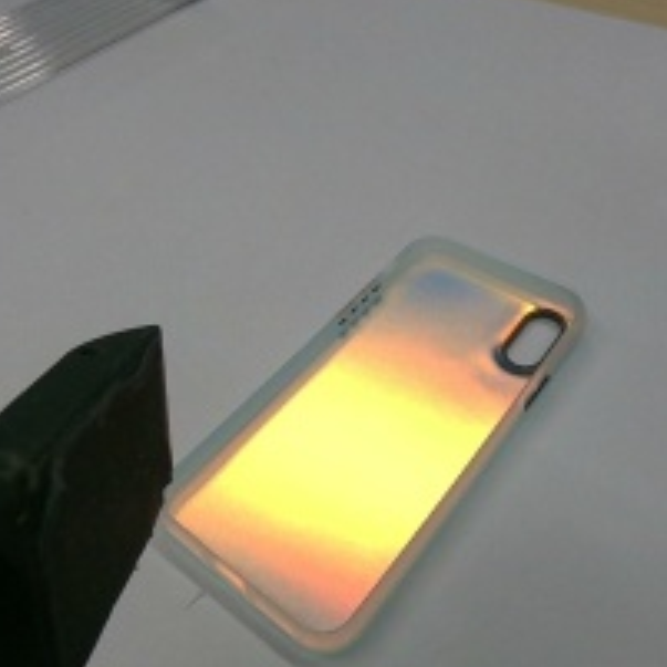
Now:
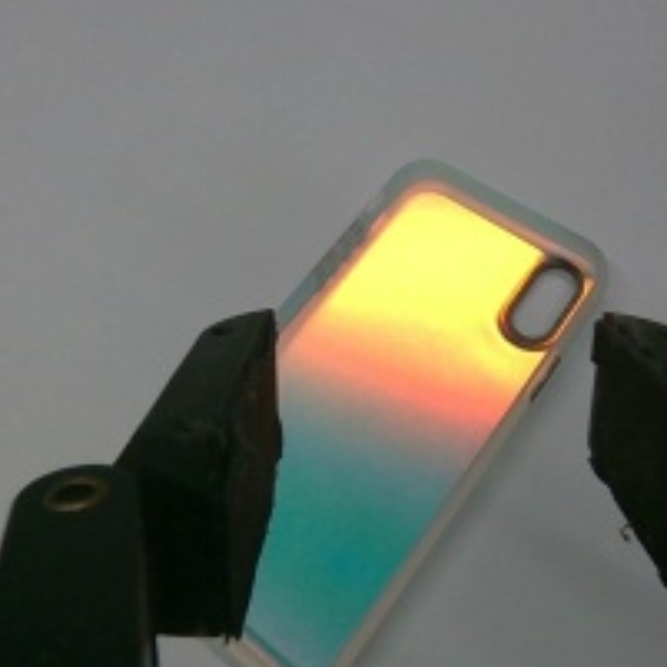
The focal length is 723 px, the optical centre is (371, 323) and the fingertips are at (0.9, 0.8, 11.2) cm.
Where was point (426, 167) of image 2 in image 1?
[433, 243]
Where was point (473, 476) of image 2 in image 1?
[476, 468]
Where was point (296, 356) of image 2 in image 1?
[318, 383]
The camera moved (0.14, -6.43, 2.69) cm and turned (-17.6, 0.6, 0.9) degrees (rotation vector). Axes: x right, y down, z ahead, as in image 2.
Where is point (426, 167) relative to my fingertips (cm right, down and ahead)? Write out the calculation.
Match in image 1: (433, 243)
Lens distortion: small
With the camera's turn undone = (433, 243) rotated by (17.6, -0.6, -0.9) degrees = (427, 2)
Parallax in y = 2 - 167 = -165 px
Pixels from centre = 2 - 323 = -321 px
Depth = (focal length · move down - pixels from centre · move ahead) / parallax = (723 · (-6.43) - (-321) · 2.69) / (-165) = (-4648.89 - (-863.49)) / (-165) = -3785.4 / (-165) = 22.9 cm
Right of the camera = (x - centre x) · depth / focal length = (426 - 371) · 22.9 / 723 = 1.7 cm
Down from the camera = (y - centre y) · depth / focal length = (167 - 323) · 22.9 / 723 = -4.9 cm
From the fingertips = (right, down, depth) - fingertips = (1.7, -4.9, 22.9) - (0.9, 0.8, 11.2) = (0.8, -5.7, 11.7) cm
Between the fingers? no
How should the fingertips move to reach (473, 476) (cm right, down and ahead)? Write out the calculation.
Match in image 1: (476, 468)
Lens distortion: small
With the camera's turn undone = (476, 468) rotated by (17.6, -0.6, -0.9) degrees = (467, 242)
Parallax in y = 242 - 476 = -234 px
Pixels from centre = 242 - 323 = -81 px
Depth = (focal length · move down - pixels from centre · move ahead) / parallax = (723 · (-6.43) - (-81) · 2.69) / (-234) = (-4648.89 - (-217.89)) / (-234) = -4431 / (-234) = 18.9 cm
Right of the camera = (x - centre x) · depth / focal length = (473 - 371) · 18.9 / 723 = 2.7 cm
Down from the camera = (y - centre y) · depth / focal length = (476 - 323) · 18.9 / 723 = 4.0 cm
From the fingertips = (right, down, depth) - fingertips = (2.7, 4.0, 18.9) - (0.9, 0.8, 11.2) = (1.8, 3.2, 7.7) cm
Between the fingers? no
